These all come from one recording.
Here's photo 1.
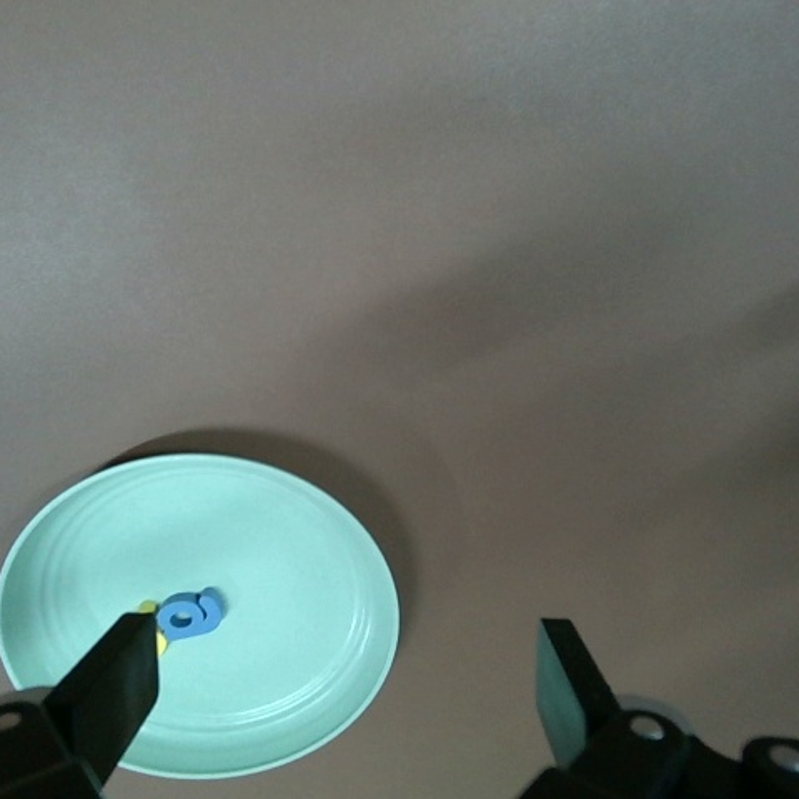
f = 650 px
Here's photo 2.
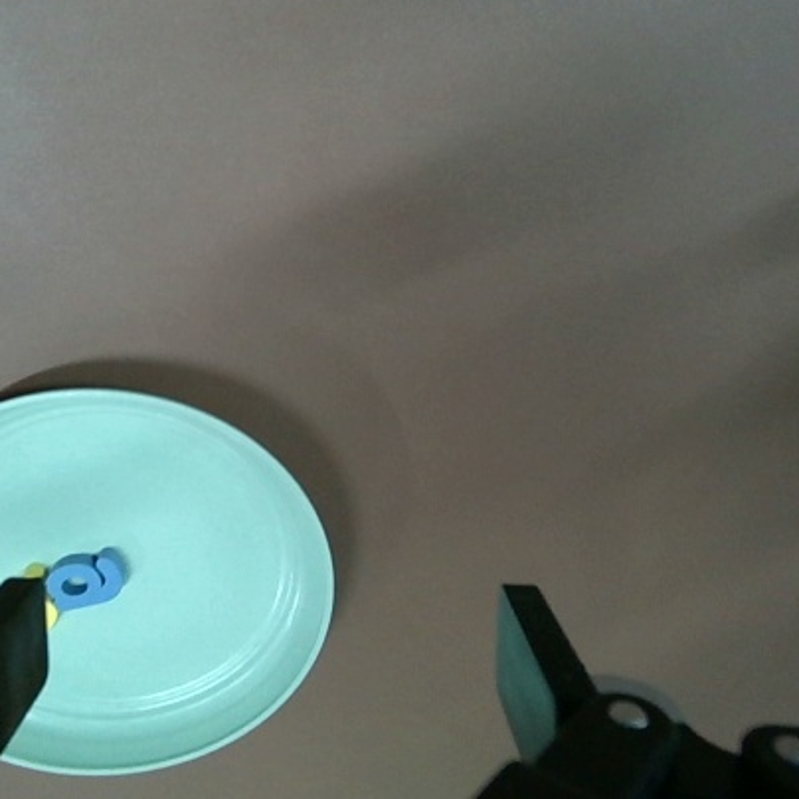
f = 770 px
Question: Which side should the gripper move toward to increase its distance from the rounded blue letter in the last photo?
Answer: right

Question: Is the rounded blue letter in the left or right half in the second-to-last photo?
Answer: left

